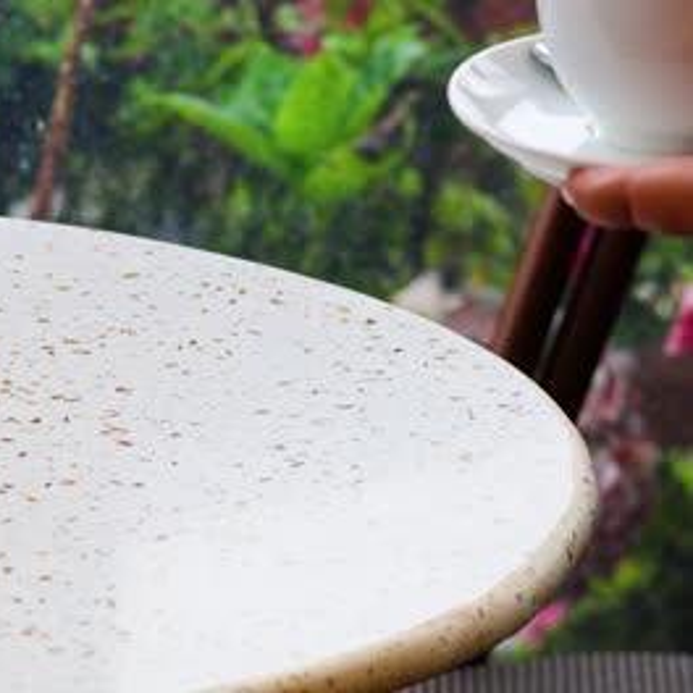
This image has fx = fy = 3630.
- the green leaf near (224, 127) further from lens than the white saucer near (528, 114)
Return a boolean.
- True
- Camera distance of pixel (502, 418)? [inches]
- 74.5 in
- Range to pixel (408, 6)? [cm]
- 312.4 cm
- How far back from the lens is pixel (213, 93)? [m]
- 3.085 m
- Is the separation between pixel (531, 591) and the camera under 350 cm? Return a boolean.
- True
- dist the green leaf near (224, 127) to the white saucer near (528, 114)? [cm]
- 104.5 cm
